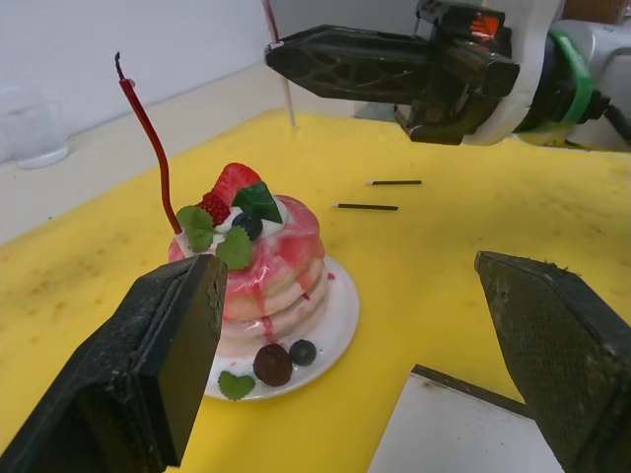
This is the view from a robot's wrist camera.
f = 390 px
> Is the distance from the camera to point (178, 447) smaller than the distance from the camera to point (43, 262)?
yes
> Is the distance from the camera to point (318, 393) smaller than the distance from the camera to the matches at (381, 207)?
yes
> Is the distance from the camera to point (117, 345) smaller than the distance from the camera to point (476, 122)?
yes
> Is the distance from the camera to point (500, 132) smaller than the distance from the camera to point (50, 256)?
yes
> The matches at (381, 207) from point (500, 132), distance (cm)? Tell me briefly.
15.0 cm
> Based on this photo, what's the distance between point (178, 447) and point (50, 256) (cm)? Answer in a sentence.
I get 31.6 cm.
